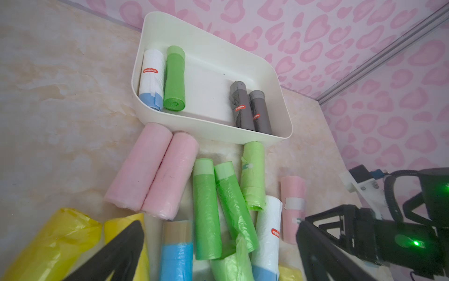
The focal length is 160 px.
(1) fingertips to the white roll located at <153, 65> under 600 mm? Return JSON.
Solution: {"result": true}
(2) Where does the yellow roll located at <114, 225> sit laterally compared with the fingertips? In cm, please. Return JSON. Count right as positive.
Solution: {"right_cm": -12.9}
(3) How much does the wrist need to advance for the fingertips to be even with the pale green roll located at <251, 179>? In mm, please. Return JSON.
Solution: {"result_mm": 184}
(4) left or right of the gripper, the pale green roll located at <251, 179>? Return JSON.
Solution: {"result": "right"}
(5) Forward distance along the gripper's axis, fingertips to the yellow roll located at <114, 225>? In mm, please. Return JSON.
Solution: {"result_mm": 65}
